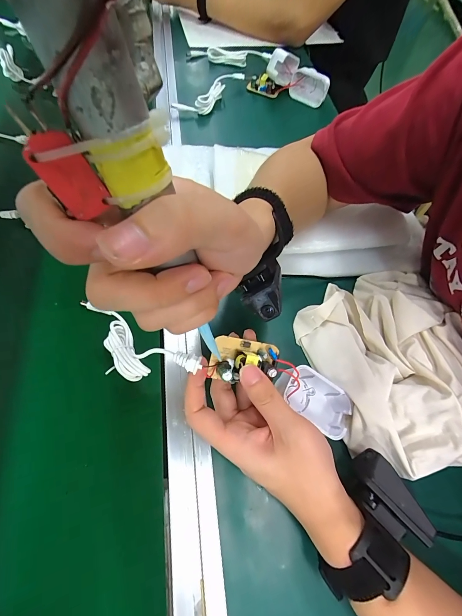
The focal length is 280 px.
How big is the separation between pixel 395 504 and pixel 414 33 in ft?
3.742

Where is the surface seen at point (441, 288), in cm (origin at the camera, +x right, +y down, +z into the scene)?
(21.8, -2.0, 29.3)

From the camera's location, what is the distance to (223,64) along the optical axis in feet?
1.964

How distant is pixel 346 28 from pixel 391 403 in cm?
85.3

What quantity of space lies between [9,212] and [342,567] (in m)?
0.504

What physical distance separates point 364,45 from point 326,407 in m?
0.927

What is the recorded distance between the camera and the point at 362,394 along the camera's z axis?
0.258 meters

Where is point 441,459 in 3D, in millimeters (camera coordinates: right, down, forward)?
(170, 122, 228)

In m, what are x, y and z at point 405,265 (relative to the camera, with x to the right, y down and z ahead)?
(0.220, -0.053, 0.355)

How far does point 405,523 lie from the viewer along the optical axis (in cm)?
21.6

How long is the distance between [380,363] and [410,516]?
0.119 metres

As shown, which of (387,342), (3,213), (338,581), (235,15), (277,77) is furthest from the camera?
(235,15)

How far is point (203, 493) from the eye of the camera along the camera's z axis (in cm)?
25.1

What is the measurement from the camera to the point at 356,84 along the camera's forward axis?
83.0 centimetres

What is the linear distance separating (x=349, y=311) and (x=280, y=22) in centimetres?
69.0

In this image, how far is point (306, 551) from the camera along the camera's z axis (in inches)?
9.52

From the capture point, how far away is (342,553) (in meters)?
0.190

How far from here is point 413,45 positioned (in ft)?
2.715

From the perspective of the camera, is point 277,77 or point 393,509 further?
point 277,77

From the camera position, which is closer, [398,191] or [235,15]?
[398,191]

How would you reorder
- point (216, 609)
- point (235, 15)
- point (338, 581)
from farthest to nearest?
point (235, 15) > point (216, 609) > point (338, 581)

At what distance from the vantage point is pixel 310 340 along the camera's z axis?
0.309m

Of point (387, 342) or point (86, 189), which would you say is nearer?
point (86, 189)
